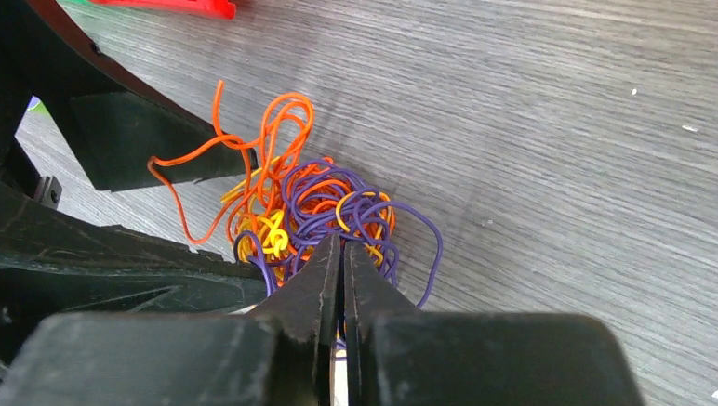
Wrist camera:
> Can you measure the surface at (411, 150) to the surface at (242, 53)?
Roughly 11.8 cm.
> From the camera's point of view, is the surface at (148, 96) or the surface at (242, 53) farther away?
The surface at (242, 53).
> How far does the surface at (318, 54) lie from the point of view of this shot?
Roughly 20.6 cm.
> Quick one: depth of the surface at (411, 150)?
Roughly 18.5 cm.
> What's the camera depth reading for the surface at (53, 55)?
Roughly 13.8 cm.
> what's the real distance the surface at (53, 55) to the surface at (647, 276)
Roughly 22.7 cm.
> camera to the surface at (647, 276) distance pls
Roughly 14.7 cm.
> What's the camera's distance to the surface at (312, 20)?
Roughly 20.8 cm.
